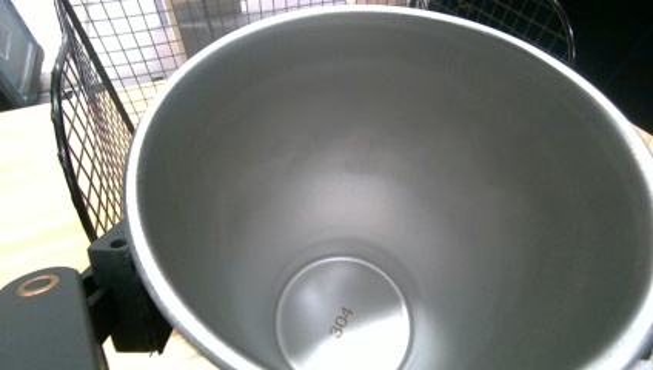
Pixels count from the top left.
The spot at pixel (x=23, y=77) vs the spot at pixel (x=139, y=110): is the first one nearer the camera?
No
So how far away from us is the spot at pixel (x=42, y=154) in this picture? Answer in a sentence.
The distance between the camera and the spot at pixel (x=42, y=154) comes out to 34.3cm.
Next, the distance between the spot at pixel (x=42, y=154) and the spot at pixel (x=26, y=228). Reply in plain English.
Straight-line distance, the spot at pixel (x=42, y=154) to the spot at pixel (x=26, y=228): 9.7cm.
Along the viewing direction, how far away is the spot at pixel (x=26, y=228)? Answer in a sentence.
Along the camera's viewing axis, the spot at pixel (x=26, y=228) is 28.5cm out.
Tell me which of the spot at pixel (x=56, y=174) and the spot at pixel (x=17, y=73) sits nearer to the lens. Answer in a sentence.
Comparing how far the spot at pixel (x=56, y=174) and the spot at pixel (x=17, y=73) are from the camera, the nearer is the spot at pixel (x=56, y=174).
